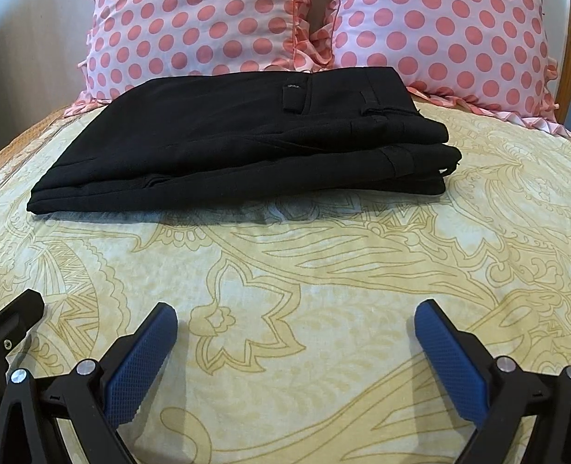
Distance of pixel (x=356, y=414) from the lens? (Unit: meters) 0.083
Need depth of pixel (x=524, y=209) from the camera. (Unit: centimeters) 15.4
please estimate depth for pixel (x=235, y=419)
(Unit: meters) 0.083
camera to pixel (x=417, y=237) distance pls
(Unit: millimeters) 142
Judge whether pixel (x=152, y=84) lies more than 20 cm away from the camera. Yes.
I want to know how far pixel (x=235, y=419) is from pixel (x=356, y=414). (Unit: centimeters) 4.2
